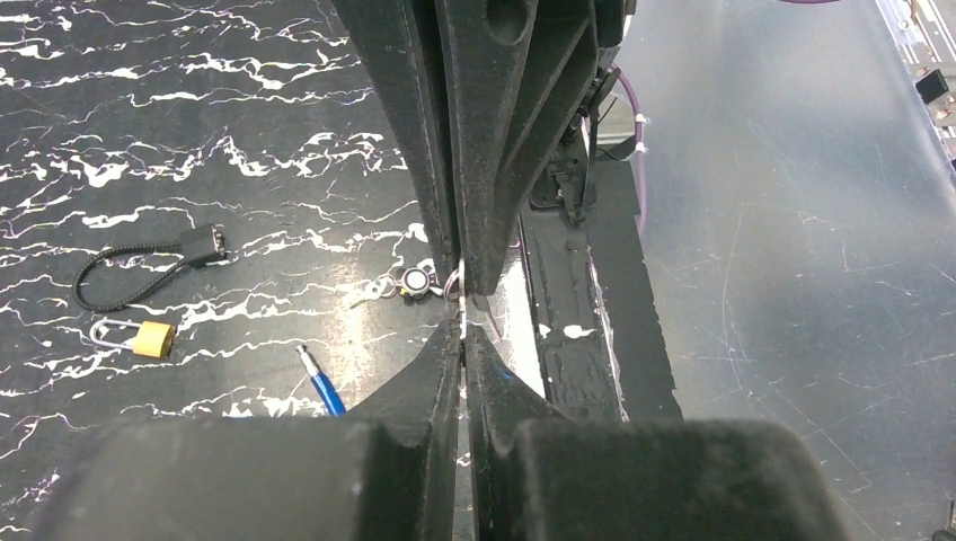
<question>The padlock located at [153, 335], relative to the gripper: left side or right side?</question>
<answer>left</answer>
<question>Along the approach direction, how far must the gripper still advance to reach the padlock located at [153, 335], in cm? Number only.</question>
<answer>15.3</answer>
